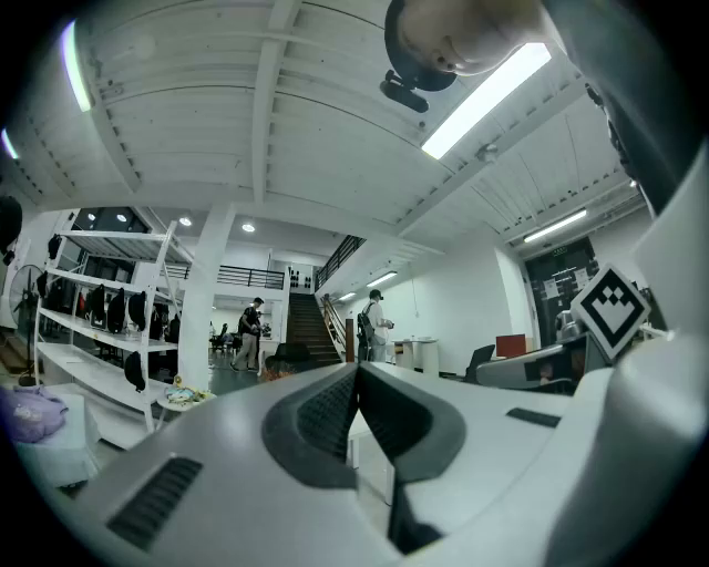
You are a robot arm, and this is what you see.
[INFO] nearer to lens (the point at (246, 150) / the point at (279, 251)): The point at (246, 150).
[INFO] true distance the point at (456, 296) to the point at (346, 129): 2.99 metres.
[INFO] the point at (340, 174) observed depth: 1.64 metres.
[INFO] range to the point at (346, 129): 1.15 metres.
[INFO] more remote of the point at (409, 359) and the point at (380, 266): The point at (380, 266).
[INFO] the point at (456, 296) distance to camera: 2.79 metres.
[INFO] estimated 3D distance, the point at (279, 251) to the point at (380, 266): 4.34 metres.
